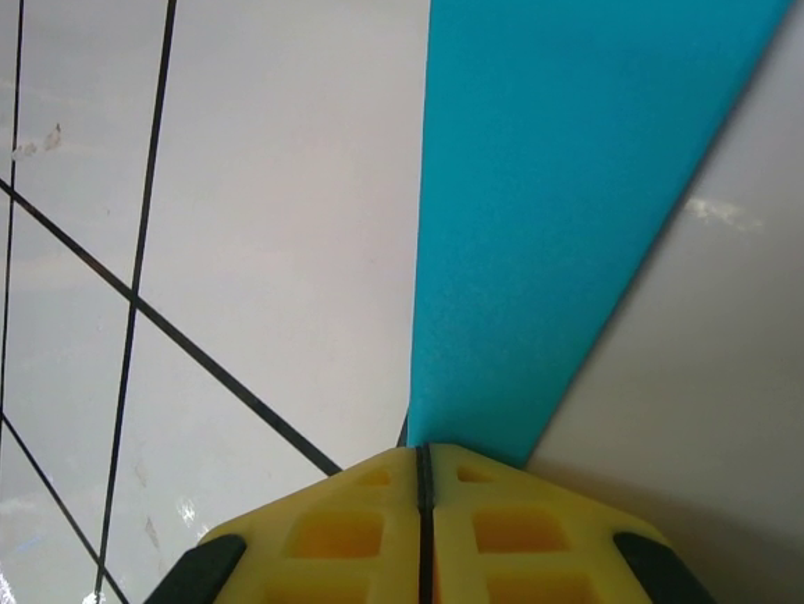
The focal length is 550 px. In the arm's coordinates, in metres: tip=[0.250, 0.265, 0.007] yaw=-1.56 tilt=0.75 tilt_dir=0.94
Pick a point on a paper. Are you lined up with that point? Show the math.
Paper: at (571, 159)
Where the gripper would land if lowered straight down: (439, 472)
Error right in the picture ≈ 0.027 m
Error up in the picture ≈ 0.050 m
Picture right, in the arm's axes = (cos(yaw), sin(yaw)) = (cos(-1.56), sin(-1.56)) = (0.011, -1.000)
Picture up, in the arm's axes = (-sin(yaw), cos(yaw)) = (1.000, 0.011)
Move = error right * picture right + error up * picture up = 0.027 * (0.011, -1.000) + 0.050 * (1.000, 0.011) = (0.050, -0.026) m
Goal = tip + move = (0.250, 0.265) + (0.050, -0.026) = (0.300, 0.239) m
Distance to move = sqrt(0.050^2 + (-0.026)^2) = 0.056 m
Lined up (within 0.02 m)? 0.056 >= 0.02, so no
